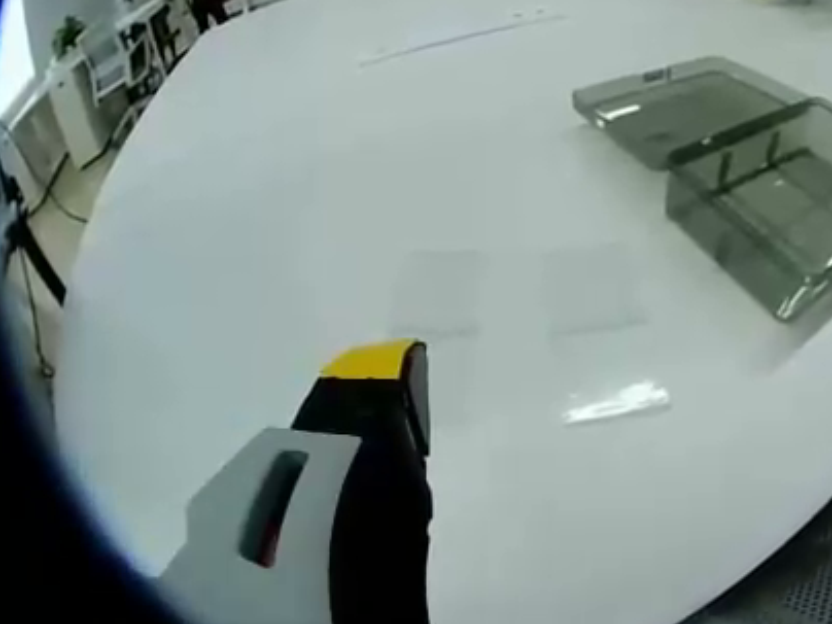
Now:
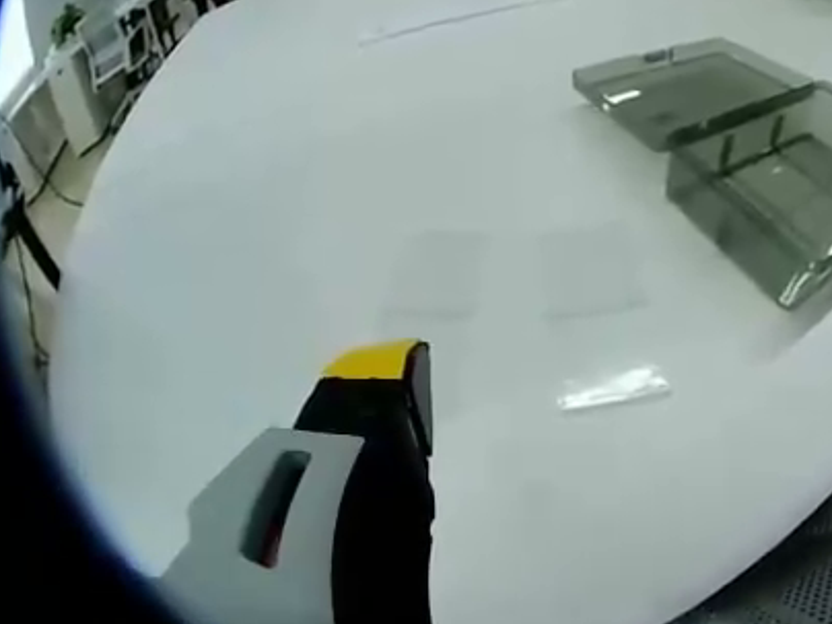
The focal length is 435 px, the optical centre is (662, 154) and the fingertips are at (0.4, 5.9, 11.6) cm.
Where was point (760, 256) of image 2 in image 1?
[757, 271]
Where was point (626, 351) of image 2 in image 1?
[627, 366]
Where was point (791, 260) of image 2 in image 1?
[787, 275]
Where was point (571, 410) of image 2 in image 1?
[573, 424]
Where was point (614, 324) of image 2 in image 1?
[615, 340]
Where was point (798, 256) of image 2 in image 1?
[793, 271]
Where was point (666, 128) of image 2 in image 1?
[665, 148]
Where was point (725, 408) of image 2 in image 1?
[724, 419]
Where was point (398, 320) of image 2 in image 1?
[400, 336]
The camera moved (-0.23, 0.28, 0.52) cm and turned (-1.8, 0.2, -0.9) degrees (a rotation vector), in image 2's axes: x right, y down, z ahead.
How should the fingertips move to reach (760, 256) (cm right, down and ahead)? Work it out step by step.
In image 1: (757, 271)
Lens distortion: small
With the camera's turn undone = (757, 271) rotated by (1.8, -0.2, 0.9) degrees = (753, 258)
Disparity in x = 753 - 760 = -7 px, too small to triangulate
Estimated depth ≈ 21.4 cm
Right of the camera ≈ 5.0 cm
Down from the camera ≈ 5.2 cm
From the fingertips = (right, down, depth) - fingertips = (5.0, 5.2, 21.4) - (0.4, 5.9, 11.6) = (4.6, -0.7, 9.8) cm
Would the fingertips close on that exact spot? no
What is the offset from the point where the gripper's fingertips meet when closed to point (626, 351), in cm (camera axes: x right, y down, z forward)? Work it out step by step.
In image 1: (627, 366)
Lens distortion: too large to triangulate
Estimated depth ≈ 18.8 cm
Right of the camera ≈ -1.7 cm
Down from the camera ≈ 9.2 cm
From the fingertips = (right, down, depth) - fingertips = (-1.7, 9.2, 18.8) - (0.4, 5.9, 11.6) = (-2.1, 3.3, 7.2) cm
Would the fingertips close on that exact spot? no
